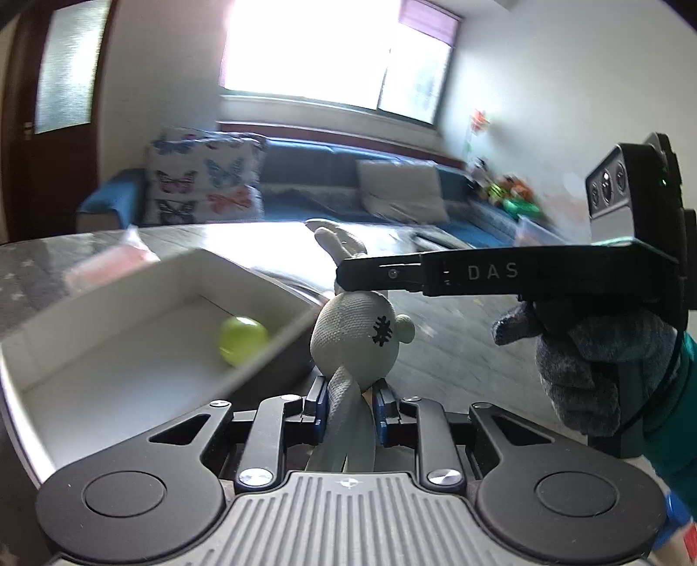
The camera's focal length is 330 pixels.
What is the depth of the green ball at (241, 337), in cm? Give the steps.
True span ≈ 4.6 cm
Opposite edges: (220, 355), (259, 322)
Apparent span = sqrt((259 - 220)^2 + (355 - 322)^2) = 51 px
Depth = focal length * true span / apparent span = 330 * 4.6 / 51 = 29.8 cm
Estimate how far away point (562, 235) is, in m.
1.746
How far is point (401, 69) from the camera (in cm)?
231.5
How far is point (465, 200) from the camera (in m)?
2.223
